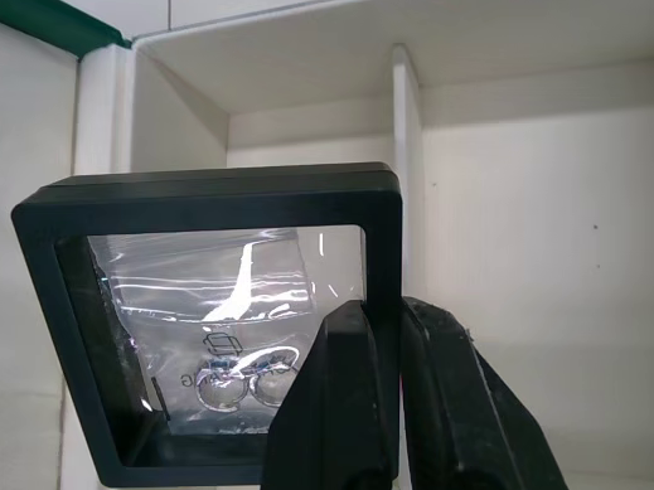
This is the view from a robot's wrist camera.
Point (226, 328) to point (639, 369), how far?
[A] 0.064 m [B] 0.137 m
[B]
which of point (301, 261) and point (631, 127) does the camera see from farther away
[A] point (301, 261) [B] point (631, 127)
[B]
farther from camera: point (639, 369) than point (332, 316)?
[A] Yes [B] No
[A]
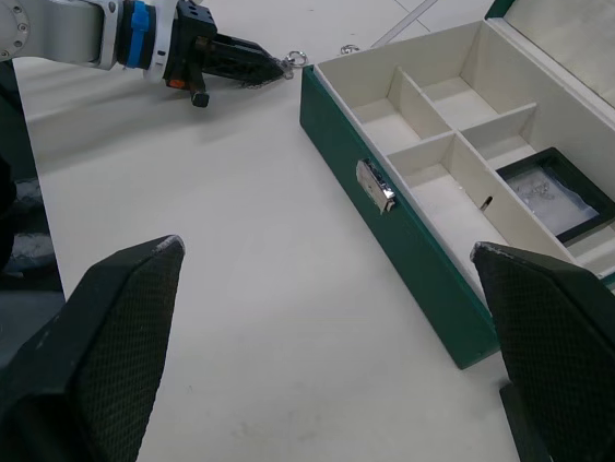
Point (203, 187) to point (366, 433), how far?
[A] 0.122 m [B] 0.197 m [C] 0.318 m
[B]
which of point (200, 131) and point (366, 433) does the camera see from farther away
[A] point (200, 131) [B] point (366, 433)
[A]
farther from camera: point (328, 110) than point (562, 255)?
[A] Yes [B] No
[A]
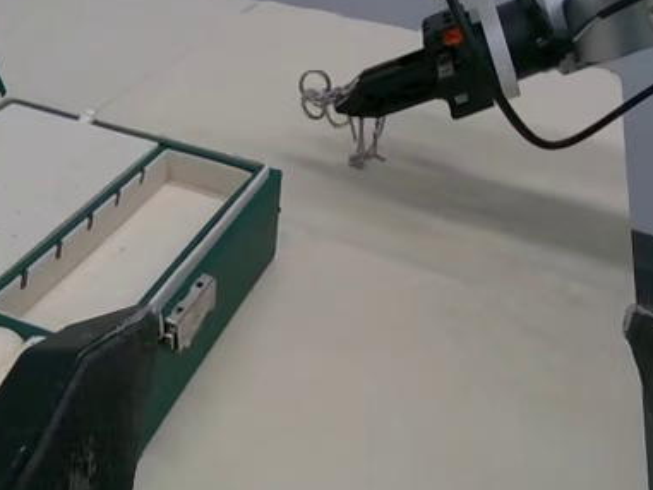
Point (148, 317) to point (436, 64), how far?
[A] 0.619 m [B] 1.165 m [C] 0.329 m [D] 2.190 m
[C]
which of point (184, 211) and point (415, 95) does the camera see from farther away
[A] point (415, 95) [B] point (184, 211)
[A]
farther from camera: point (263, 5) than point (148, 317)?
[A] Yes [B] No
[A]
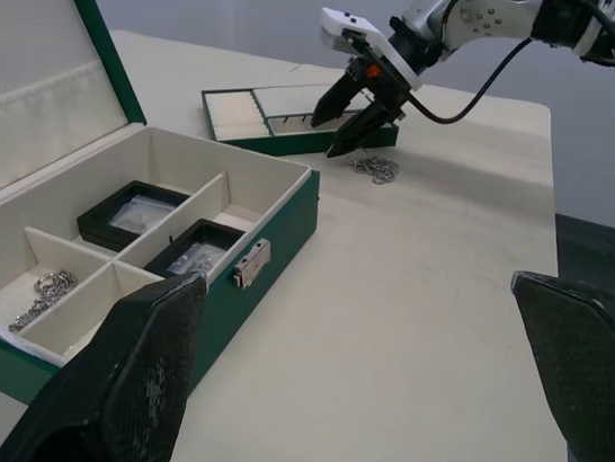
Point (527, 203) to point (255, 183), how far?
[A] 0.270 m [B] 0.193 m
[A]
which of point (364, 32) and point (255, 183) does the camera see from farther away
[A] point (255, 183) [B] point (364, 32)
[B]
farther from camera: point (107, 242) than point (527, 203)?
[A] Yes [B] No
[B]
